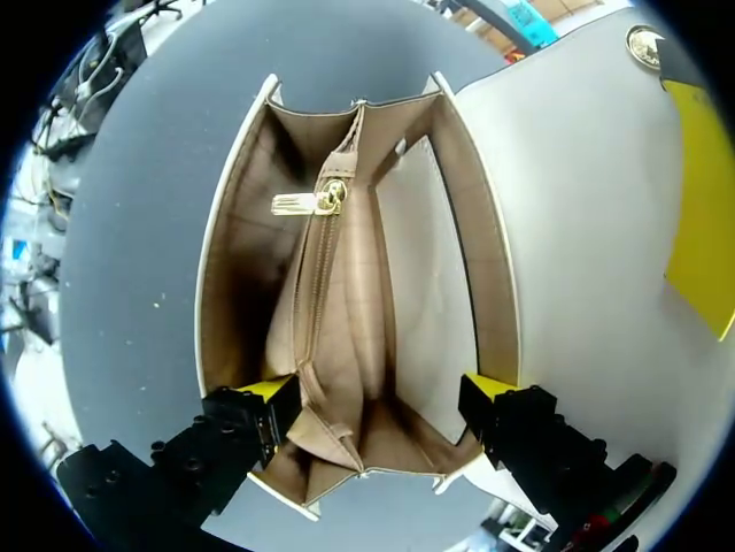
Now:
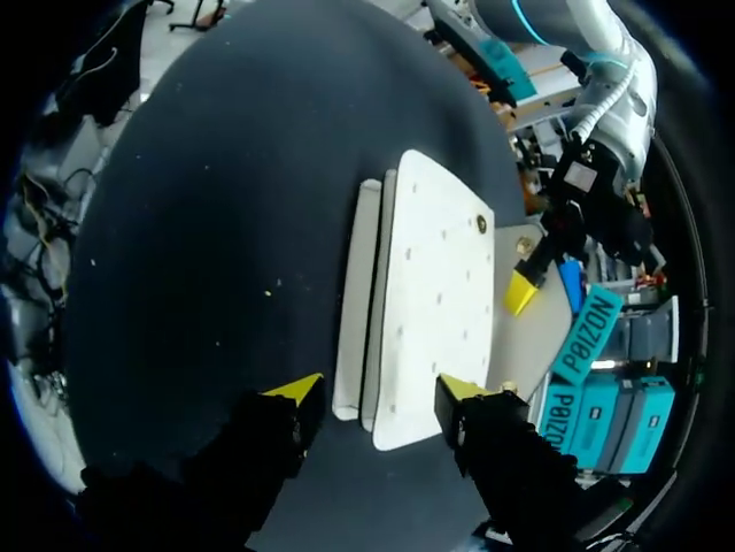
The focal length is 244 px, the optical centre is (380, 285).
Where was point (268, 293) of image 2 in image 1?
[156, 305]
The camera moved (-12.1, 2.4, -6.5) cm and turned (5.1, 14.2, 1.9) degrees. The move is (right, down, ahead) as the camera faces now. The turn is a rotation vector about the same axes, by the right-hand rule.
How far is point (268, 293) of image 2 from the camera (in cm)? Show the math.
In image 1: (156, 305)
Lens distortion: too large to triangulate
Depth ≈ 14.0 cm
